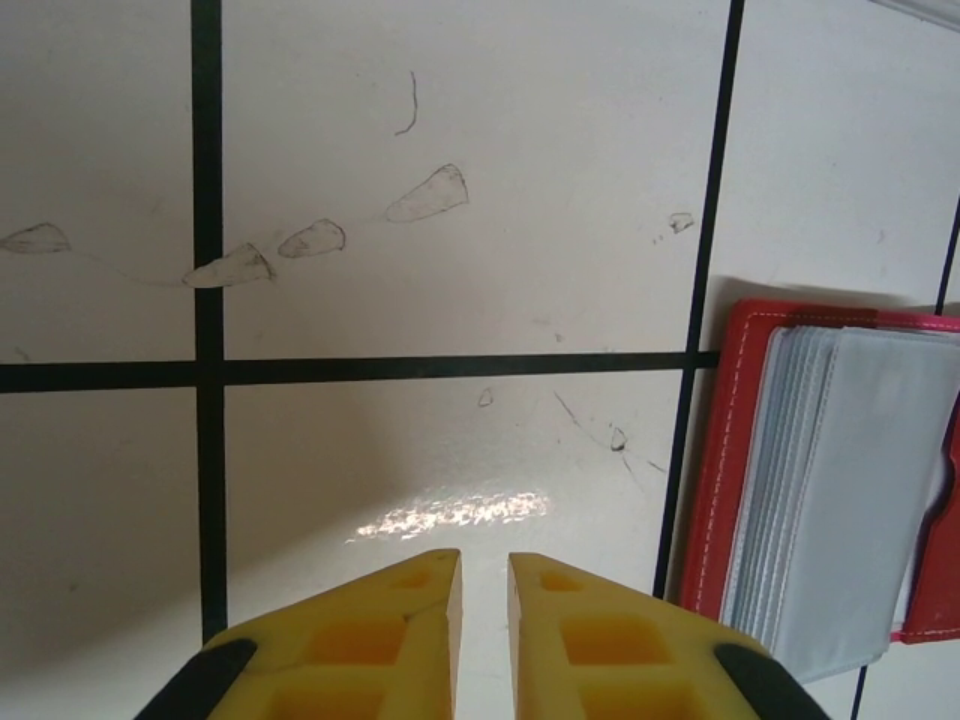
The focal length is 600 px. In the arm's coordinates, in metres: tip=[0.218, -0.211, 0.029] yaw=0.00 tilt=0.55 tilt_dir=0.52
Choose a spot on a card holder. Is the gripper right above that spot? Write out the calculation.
Card holder: at (840, 497)
Where the gripper would land: (431, 524)
Offset right in the picture ≈ 0.103 m
Offset up in the picture ≈ -0.009 m (as if seen from straight overhead; perspective puts the point's pixel above the landing spot)
Picture right, in the arm's axes = (cos(yaw), sin(yaw)) = (cos(0.00), sin(0.00)) = (1.000, 0.000)
Picture up, in the arm's axes = (-sin(yaw), cos(yaw)) = (0.000, 1.000)
Move = offset right × picture right + offset up × picture up = 0.103 × (1.000, 0.000) + (-0.009) × (0.000, 1.000) = (0.103, -0.009) m
Goal = tip + move = (0.218, -0.211) + (0.103, -0.009) = (0.321, -0.220) m
Distance to move = √(0.103² + (-0.009)²) = 0.103 m
Lined up (within 0.02 m)? 0.103 ≥ 0.02, so no
